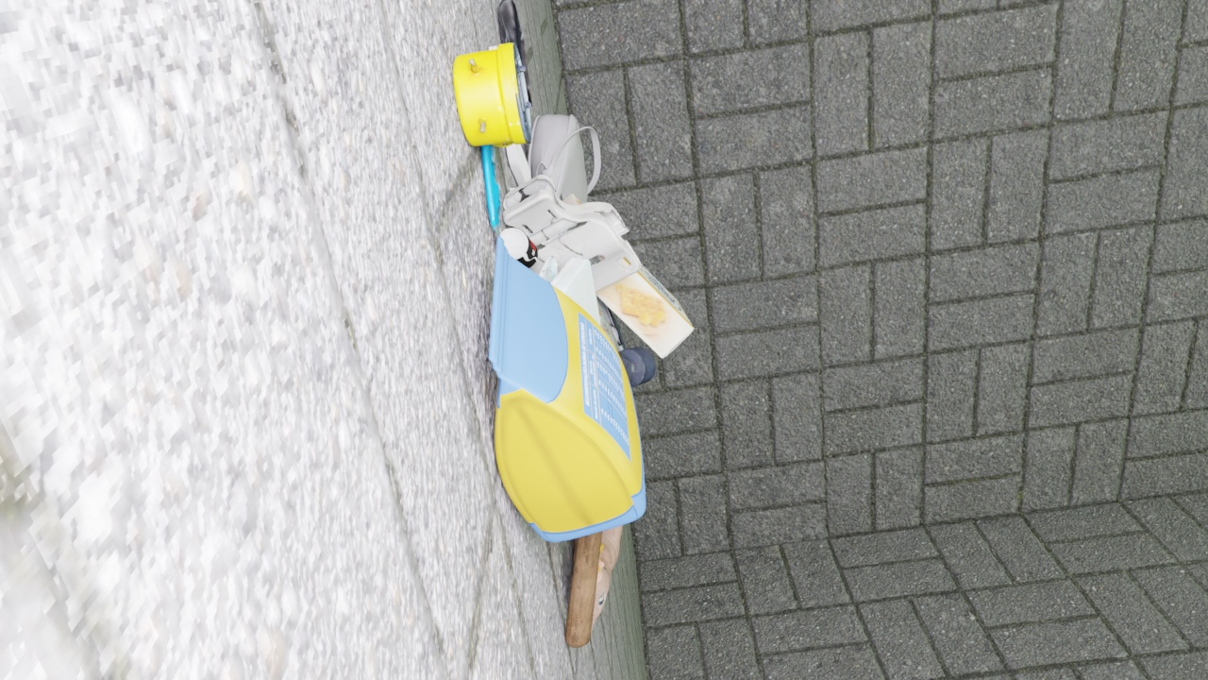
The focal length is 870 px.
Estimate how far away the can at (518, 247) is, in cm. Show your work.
Edge pixels: (505, 228), (534, 264)
Actual size ≈ 4.5 cm
Size in the image = √((534 − 505)² + (264 − 228)²) = 46 px
Depth = focal length × actual size / size in the image = 870 × 4.5 / 46 = 85.1 cm
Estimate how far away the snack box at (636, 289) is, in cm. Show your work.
Edge pixels: (564, 200), (675, 349)
Actual size ≈ 22.8 cm
Size in the image = √((675 − 564)² + (349 − 200)²) = 186 px
Depth = focal length × actual size / size in the image = 870 × 22.8 / 186 = 106.6 cm
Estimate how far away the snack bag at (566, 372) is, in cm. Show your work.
Edge pixels: (503, 241), (544, 539)
Actual size ≈ 24.3 cm
Size in the image = √((544 − 503)² + (539 − 241)²) = 301 px
Depth = focal length × actual size / size in the image = 870 × 24.3 / 301 = 70.2 cm
